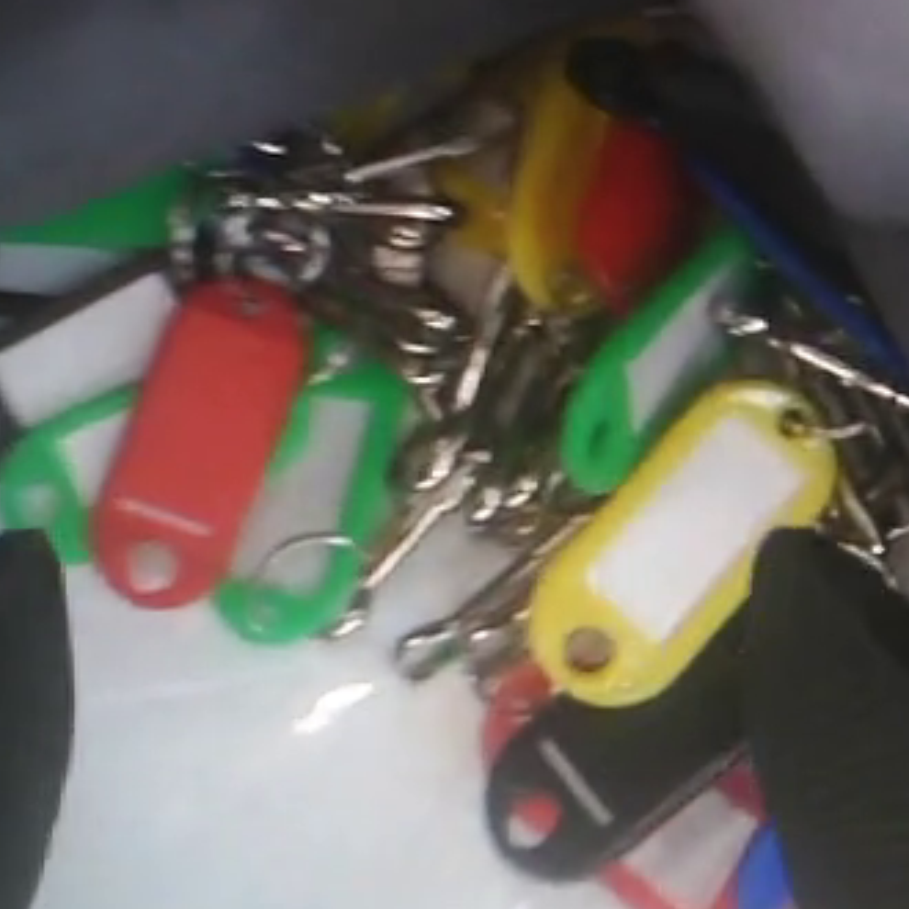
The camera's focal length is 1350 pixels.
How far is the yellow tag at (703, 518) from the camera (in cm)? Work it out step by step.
Actual span ≈ 4.8 cm
Endpoints: (557, 684), (805, 404)
Span in the image = sqrt((805 - 557)^2 + (684 - 404)^2) = 374 px
Depth = focal length * actual span / span in the image = 1350 * 4.8 / 374 = 17.3 cm
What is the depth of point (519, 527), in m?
0.184
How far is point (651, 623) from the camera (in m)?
0.171
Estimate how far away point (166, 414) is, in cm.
19.1
